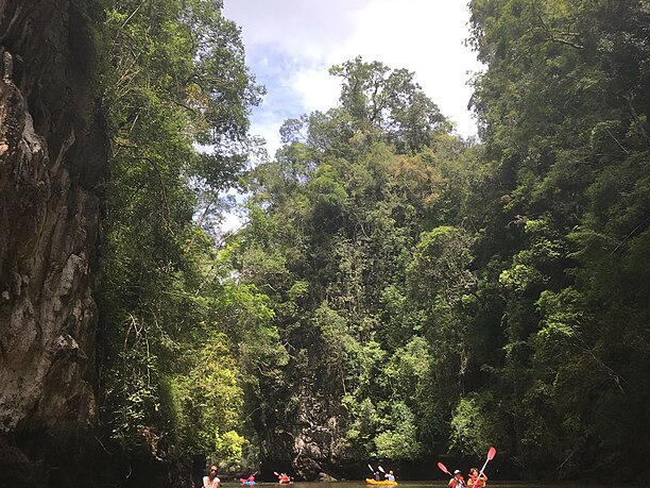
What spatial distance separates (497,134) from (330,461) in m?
17.0

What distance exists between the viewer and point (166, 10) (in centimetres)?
1525

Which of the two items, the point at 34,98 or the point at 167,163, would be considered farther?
the point at 167,163

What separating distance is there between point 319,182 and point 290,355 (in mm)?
9192

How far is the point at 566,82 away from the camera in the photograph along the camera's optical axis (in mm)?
19549

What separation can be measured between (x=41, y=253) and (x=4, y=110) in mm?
2958

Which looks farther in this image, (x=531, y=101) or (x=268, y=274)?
(x=268, y=274)

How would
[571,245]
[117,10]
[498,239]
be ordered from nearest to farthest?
1. [117,10]
2. [571,245]
3. [498,239]

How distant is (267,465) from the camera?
1328 inches

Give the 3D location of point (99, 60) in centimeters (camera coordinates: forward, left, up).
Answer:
(1182, 431, 351)

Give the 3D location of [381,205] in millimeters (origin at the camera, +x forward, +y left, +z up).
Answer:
(33152, -3020, 2038)

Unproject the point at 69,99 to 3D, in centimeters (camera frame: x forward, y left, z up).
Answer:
(1133, 466, 264)

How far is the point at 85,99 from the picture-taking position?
11.8 metres

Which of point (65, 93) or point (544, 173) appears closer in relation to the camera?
point (65, 93)

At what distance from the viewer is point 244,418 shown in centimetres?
3147

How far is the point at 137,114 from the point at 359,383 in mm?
19048

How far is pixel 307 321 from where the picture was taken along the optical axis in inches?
1242

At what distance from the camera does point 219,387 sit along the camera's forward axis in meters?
17.1

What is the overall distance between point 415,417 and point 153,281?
53.0ft

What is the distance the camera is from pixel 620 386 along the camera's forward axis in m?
14.9

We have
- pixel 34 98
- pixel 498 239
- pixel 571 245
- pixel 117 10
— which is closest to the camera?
pixel 34 98

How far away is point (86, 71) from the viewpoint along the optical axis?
38.4 ft

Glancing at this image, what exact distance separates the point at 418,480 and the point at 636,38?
19928mm
